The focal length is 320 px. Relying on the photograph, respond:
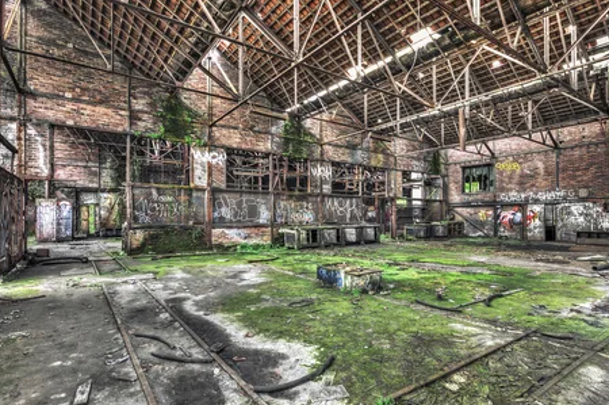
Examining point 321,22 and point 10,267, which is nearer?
point 10,267

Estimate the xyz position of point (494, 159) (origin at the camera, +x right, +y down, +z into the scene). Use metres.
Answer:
(11.61, -2.62, 18.08)

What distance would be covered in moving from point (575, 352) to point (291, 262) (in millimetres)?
7371

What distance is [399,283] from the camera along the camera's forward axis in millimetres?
6237

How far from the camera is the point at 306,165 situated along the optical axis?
16041 mm

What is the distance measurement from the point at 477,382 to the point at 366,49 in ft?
37.6

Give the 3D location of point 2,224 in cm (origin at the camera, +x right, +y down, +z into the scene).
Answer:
(-628, 45, 725)

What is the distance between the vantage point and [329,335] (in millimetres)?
3639

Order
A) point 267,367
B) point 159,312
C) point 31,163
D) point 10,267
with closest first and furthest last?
point 267,367
point 159,312
point 10,267
point 31,163

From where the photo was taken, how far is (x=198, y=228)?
12.7 m

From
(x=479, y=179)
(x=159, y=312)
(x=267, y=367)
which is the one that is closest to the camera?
(x=267, y=367)

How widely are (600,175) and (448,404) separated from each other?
17980 millimetres

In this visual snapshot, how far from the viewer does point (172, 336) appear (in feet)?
12.6

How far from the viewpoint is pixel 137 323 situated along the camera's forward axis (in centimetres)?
436

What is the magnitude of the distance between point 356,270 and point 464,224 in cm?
1641

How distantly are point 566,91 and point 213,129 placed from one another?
13.2 metres

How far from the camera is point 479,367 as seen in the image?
8.97 feet

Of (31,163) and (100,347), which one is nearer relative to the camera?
(100,347)

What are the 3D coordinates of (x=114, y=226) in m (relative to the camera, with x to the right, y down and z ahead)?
(-10.84, 1.41, 19.41)

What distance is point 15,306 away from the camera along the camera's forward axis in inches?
207

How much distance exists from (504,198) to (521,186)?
3.76 feet

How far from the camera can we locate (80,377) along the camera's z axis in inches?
116

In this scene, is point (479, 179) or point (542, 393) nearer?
point (542, 393)
